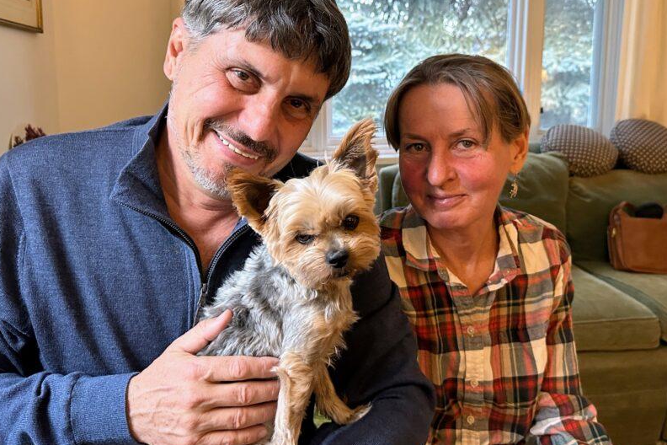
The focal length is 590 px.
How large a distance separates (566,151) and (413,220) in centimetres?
249

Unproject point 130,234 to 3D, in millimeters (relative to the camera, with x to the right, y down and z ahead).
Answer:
(-385, 23, 1121)

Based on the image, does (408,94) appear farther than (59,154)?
Yes

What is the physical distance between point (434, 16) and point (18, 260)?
3852 millimetres

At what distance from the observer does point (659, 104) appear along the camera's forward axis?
13.7ft

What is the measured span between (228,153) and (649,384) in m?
2.56

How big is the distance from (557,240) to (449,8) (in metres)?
3.23

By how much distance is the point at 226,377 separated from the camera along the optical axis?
38.9 inches

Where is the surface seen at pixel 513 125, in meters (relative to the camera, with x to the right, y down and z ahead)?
(0.45, -0.24, 1.46)

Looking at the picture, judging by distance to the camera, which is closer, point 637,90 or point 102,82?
point 102,82

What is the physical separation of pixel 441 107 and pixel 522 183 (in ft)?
7.15

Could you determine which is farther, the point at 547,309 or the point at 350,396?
the point at 547,309

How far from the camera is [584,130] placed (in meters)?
3.76

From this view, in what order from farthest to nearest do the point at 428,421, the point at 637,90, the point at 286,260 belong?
the point at 637,90 → the point at 428,421 → the point at 286,260

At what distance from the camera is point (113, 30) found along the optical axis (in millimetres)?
3296

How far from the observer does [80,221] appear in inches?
43.8

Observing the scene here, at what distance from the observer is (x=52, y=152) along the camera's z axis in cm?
116

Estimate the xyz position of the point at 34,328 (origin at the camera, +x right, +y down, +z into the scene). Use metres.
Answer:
(-0.55, 0.19, 1.09)

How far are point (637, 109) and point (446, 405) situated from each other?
3.45 m

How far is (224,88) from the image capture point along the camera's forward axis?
3.46 ft

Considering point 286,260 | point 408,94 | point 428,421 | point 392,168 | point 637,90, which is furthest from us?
point 637,90

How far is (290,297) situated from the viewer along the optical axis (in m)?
1.02

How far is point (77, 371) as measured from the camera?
112 centimetres
